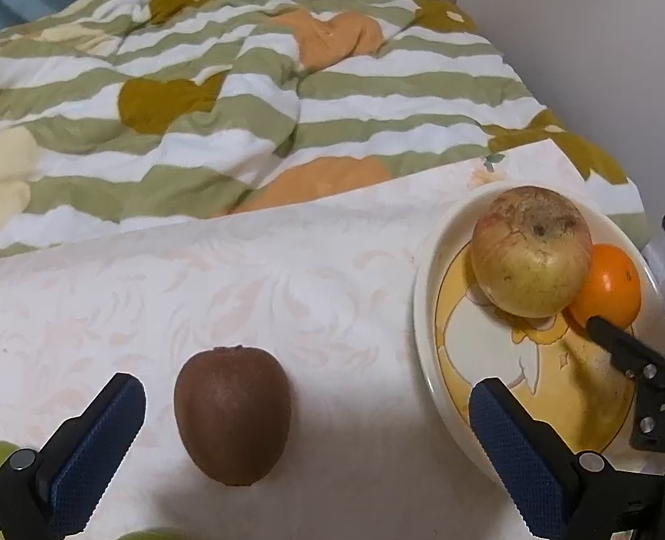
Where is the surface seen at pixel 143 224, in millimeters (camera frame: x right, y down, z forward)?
(-204, -50, 380)

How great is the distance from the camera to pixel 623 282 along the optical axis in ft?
0.59

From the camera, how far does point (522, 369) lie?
19.7 cm

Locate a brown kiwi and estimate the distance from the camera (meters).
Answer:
(231, 424), 0.141 meters

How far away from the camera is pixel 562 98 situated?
0.74m

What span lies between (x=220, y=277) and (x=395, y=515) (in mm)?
158

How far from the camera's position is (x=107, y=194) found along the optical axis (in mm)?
438

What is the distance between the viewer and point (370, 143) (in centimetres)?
50.4

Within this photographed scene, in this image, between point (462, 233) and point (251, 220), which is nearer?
point (462, 233)

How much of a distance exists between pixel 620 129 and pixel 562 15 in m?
0.30

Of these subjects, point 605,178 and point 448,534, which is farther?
point 605,178

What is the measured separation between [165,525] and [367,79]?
2.242 feet

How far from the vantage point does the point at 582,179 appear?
0.891ft

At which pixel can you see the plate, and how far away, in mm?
[426, 286], 183 mm

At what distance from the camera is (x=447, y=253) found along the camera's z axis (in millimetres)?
211

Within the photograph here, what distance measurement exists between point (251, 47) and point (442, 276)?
1.744ft

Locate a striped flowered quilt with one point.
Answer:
(187, 92)

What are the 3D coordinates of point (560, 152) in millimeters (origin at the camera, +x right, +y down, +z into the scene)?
(201, -101, 284)

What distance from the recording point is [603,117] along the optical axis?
63.5 cm

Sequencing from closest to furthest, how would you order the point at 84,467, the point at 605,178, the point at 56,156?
the point at 84,467
the point at 605,178
the point at 56,156
